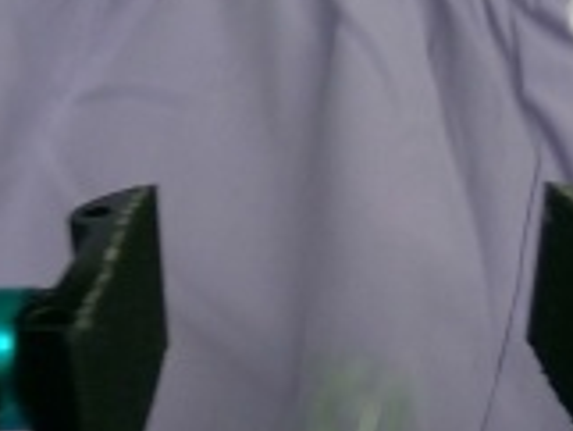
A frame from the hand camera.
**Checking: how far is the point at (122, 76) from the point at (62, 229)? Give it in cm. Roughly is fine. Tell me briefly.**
distance from the point at (122, 76) to the point at (62, 229) is roughly 5 centimetres

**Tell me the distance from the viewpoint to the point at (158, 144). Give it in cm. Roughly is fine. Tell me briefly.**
The point at (158, 144) sits 21 centimetres from the camera.

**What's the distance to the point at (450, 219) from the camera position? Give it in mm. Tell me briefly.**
The camera is separated from the point at (450, 219) by 185 millimetres.

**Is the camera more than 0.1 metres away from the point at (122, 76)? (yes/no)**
Yes

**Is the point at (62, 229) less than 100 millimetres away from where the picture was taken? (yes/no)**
No

